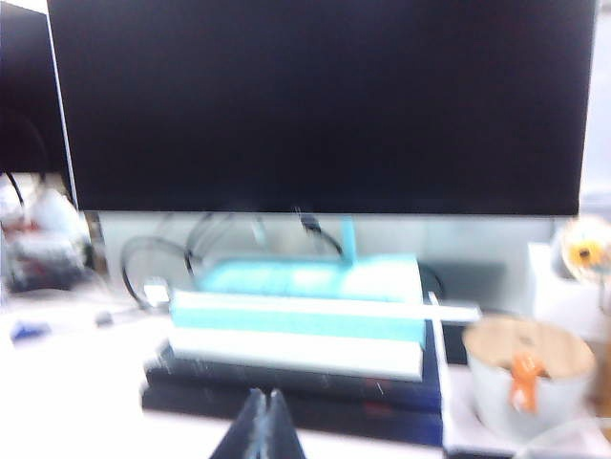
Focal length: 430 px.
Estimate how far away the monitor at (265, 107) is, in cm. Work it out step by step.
True span ≈ 52.8 cm
Endpoints: (63, 107), (585, 107)
Span in the image = 585 - 63 = 522 px
Depth = focal length × true span / span in the image = 430 × 52.8 / 522 = 43.5 cm
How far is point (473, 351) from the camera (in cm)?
38.6
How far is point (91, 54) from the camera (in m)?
0.459
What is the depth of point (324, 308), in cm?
42.6
